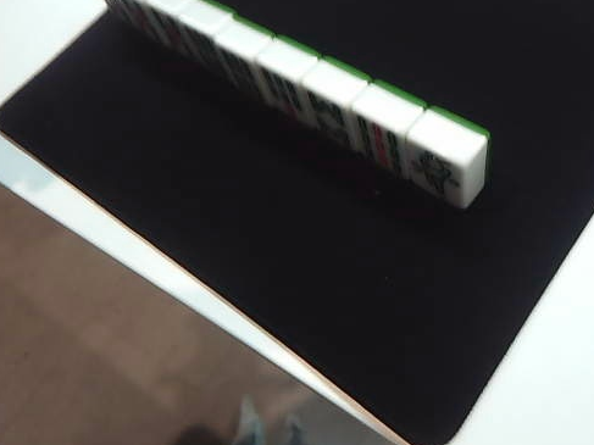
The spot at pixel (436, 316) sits 25.0 cm from the camera.
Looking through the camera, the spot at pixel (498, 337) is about 23.9 cm away.
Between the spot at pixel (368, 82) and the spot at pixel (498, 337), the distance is 13.3 cm.
